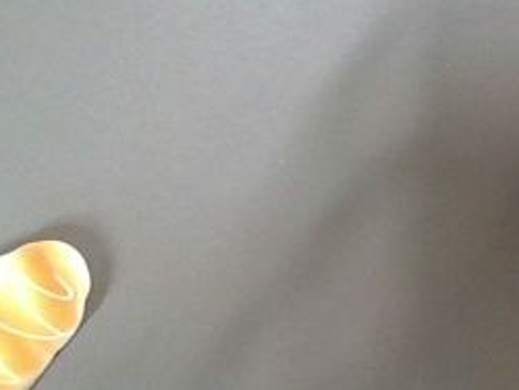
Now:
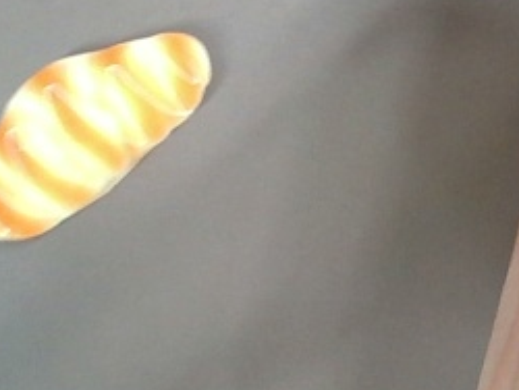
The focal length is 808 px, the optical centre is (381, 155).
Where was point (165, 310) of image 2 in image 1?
out of view
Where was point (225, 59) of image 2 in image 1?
[109, 254]
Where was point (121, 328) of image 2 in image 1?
out of view
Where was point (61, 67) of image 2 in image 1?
out of view
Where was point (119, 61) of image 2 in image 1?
out of view
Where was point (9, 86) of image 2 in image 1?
out of view
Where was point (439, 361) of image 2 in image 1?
out of view
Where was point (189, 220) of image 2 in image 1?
out of view
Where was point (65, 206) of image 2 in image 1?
out of view
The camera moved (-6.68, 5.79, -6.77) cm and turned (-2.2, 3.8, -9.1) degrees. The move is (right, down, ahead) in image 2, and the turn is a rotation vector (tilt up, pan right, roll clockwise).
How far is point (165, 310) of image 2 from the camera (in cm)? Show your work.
Match in image 1: out of view, so can't triangulate
Depth ≈ 42.6 cm
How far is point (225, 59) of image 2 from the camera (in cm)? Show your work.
Match in image 1: (109, 254)
Lens distortion: small
Corrected for the turn = (109, 254) rotated by (2.2, -3.8, 9.1) degrees = (39, 175)
Parallax in x = 39 - 225 = -186 px
Pixels from centre = 39 - 381 = -342 px
Depth = (focal length * move right - pixels from centre * move ahead) / parallax = (808 * (-6.68) - (-342) * (-6.77)) / (-186) = (-5397.44 - 2315.34) / (-186) = -7712.78 / (-186) = 41.5 cm
